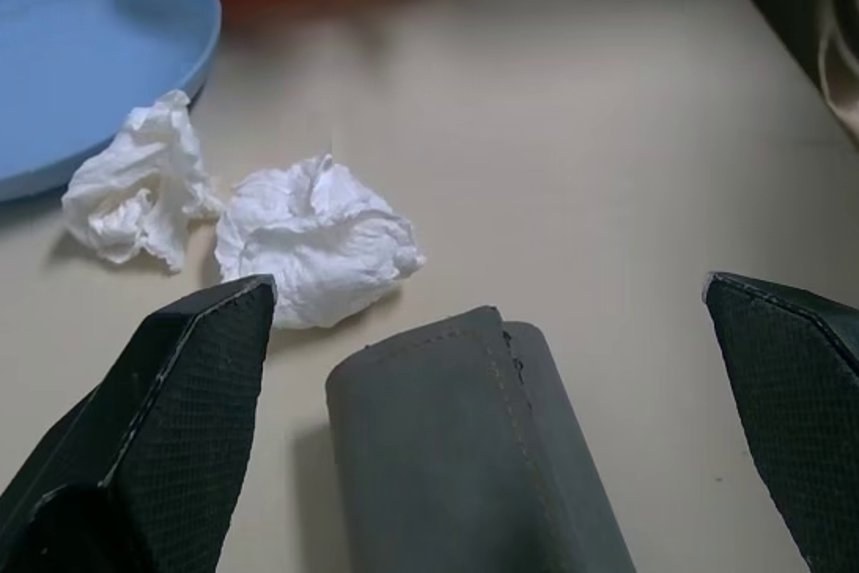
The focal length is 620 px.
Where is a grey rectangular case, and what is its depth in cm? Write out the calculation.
Pixel: (472, 476)
Edge pixels: (341, 494), (592, 458)
Size in the image = √((592 − 341)² + (494 − 458)²) = 254 px
Actual size ≈ 5.8 cm
Depth = focal length × actual size / size in the image = 620 × 5.8 / 254 = 14.2 cm
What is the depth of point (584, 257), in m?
0.207
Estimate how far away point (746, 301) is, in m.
0.087
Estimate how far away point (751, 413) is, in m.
0.088
